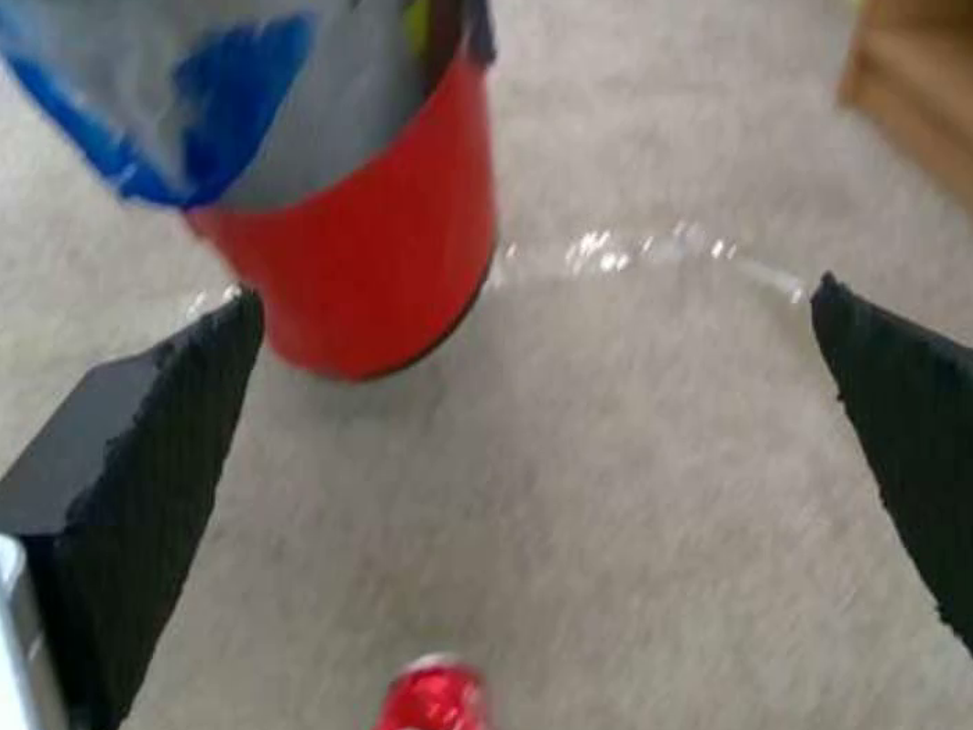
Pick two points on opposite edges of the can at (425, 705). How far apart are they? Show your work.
Actual size ≈ 5.1 cm
Edges: (382, 704), (487, 707)
Size in pixels = √((487 - 382)² + (707 - 704)²) = 105 px
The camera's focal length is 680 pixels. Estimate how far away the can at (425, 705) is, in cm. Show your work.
Depth = focal length · actual size / size in pixels = 680 · 5.1 / 105 = 33.0 cm
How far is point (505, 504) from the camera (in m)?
0.450
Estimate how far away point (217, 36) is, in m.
0.249
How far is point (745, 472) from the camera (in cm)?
47.3
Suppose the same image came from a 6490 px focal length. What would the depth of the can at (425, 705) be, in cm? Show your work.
Depth = focal length · actual size / size in pixels = 6490 · 5.1 / 105 = 315.2 cm
